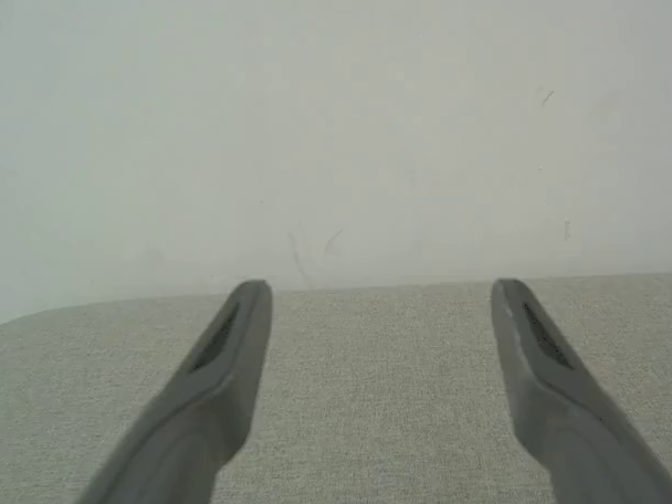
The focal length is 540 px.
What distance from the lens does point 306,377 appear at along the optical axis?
328 millimetres

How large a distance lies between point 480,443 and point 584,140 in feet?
0.983

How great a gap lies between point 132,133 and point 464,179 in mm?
289

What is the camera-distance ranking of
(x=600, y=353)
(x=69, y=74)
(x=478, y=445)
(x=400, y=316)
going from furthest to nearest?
(x=69, y=74) > (x=400, y=316) > (x=600, y=353) > (x=478, y=445)

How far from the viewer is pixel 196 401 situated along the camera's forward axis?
8.0 cm

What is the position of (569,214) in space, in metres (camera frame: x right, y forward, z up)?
(0.215, 0.480, 0.033)

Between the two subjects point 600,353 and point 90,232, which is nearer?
point 600,353

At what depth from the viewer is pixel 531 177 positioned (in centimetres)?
46.4

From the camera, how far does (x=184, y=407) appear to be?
0.079 meters

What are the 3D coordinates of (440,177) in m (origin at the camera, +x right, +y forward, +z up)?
(0.092, 0.472, 0.066)

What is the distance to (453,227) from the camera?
496 mm

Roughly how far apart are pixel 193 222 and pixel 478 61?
11.47 inches

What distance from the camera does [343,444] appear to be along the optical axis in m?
0.272

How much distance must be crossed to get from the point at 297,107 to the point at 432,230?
0.165 meters

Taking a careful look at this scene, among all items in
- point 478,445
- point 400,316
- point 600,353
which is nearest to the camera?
point 478,445

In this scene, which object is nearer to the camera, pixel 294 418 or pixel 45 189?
pixel 294 418

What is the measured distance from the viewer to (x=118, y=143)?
48.4 cm

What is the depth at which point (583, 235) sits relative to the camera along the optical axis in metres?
0.489

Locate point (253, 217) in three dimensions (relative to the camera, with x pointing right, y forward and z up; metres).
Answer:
(-0.075, 0.511, 0.032)

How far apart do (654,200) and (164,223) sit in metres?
0.453

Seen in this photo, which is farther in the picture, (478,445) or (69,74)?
(69,74)

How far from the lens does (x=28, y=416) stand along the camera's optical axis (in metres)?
0.337

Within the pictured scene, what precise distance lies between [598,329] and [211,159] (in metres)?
0.339
